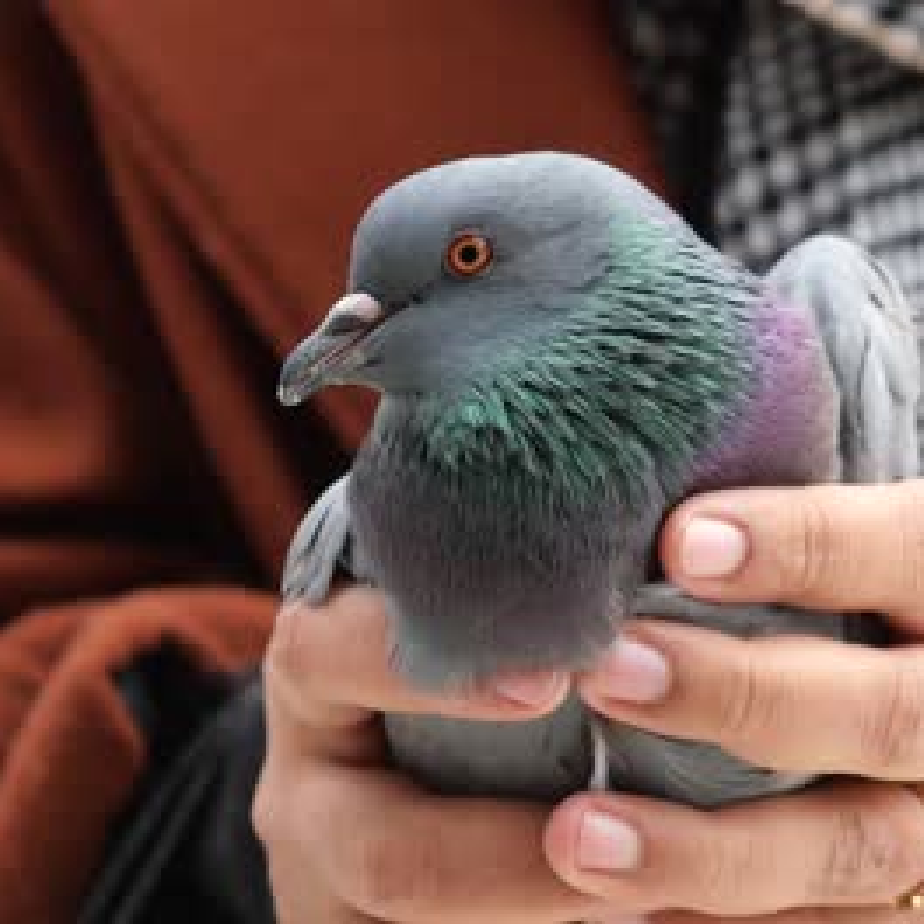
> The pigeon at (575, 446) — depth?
30.7 centimetres
